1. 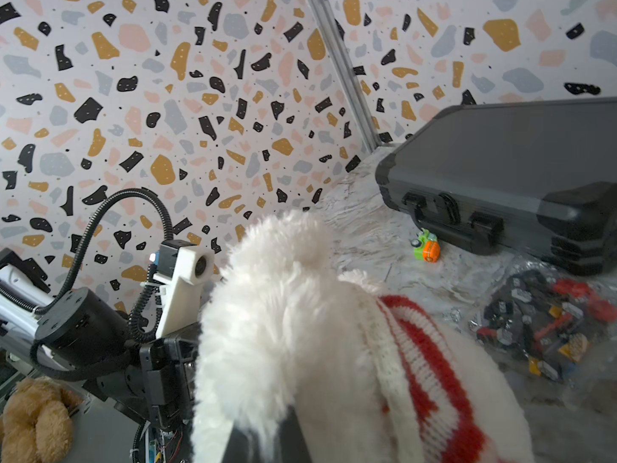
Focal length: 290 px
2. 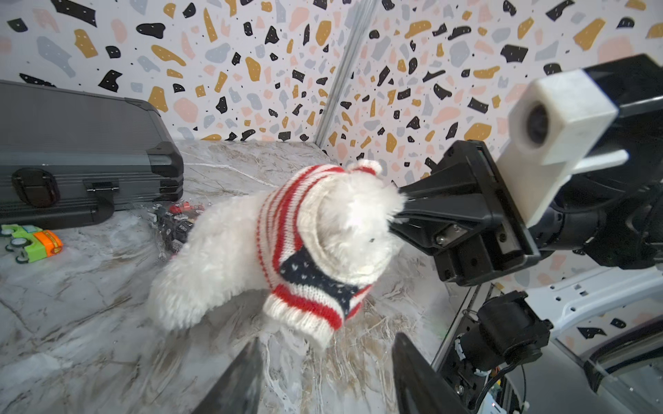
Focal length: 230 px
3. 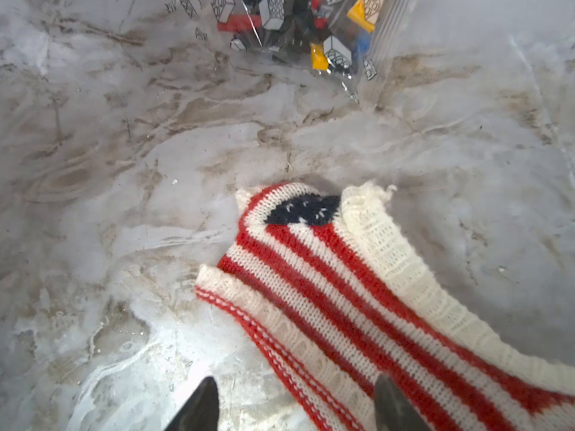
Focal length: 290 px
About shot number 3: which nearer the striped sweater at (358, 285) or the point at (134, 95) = striped sweater at (358, 285)
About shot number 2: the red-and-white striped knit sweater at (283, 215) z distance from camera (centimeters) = 15.1
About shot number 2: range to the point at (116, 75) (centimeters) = 47.5
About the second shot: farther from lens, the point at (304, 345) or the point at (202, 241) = point at (304, 345)
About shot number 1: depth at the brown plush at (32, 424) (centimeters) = 53.8
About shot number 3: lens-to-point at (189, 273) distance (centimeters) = 16.4
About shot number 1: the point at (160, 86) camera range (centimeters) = 62.0
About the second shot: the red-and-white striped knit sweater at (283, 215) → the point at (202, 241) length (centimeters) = 8.4
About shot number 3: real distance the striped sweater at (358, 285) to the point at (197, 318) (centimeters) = 9.0
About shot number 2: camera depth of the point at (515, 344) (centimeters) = 34.3
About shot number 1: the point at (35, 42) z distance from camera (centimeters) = 49.4
